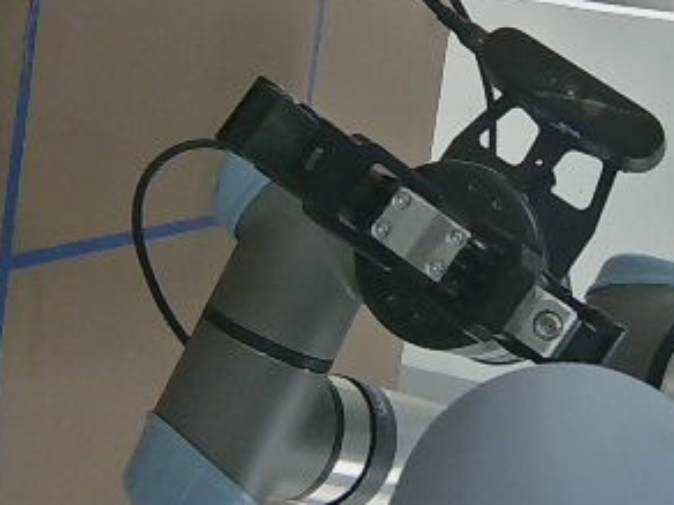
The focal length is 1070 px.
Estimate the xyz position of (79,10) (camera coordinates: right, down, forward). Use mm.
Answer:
(-164, -157, 708)

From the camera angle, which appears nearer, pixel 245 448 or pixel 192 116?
pixel 245 448

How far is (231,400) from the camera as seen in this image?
1.859 feet

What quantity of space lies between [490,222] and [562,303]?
0.045 meters

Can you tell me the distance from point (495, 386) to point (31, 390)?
0.606 m

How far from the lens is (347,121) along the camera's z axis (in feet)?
3.777

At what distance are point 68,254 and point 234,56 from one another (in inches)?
9.33

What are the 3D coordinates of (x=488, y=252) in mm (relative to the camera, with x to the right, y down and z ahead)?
(61, 0, 434)

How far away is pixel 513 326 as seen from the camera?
17.02 inches

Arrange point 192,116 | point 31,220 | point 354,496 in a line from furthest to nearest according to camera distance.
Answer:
point 192,116 → point 31,220 → point 354,496

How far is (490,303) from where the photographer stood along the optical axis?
43.1 cm

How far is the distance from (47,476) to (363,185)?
0.463 meters

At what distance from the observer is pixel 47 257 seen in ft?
2.429

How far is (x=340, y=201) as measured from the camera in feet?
1.403

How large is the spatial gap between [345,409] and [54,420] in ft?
0.871

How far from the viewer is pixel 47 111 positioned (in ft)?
2.313

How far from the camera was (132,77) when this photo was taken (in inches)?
30.62

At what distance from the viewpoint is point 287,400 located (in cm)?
56.9

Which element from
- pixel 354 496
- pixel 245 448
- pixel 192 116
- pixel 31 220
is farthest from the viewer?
pixel 192 116

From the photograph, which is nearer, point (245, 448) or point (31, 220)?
point (245, 448)

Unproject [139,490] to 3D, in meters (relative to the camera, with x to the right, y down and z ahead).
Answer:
(-0.099, 0.120, 0.579)

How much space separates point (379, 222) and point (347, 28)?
0.704 m
